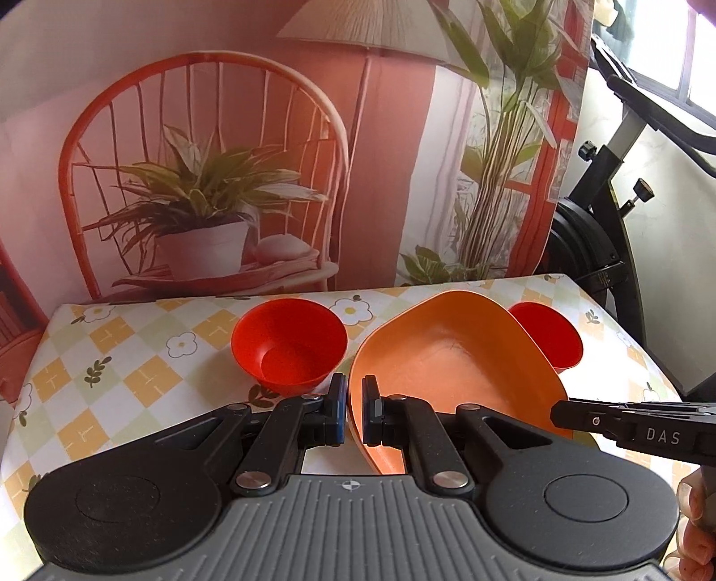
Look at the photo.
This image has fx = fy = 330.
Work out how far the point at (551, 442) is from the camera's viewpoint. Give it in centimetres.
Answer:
6.8
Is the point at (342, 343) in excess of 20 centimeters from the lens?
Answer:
Yep
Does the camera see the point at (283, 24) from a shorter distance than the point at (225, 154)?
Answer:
Yep
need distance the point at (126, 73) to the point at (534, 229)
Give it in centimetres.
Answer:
79.8
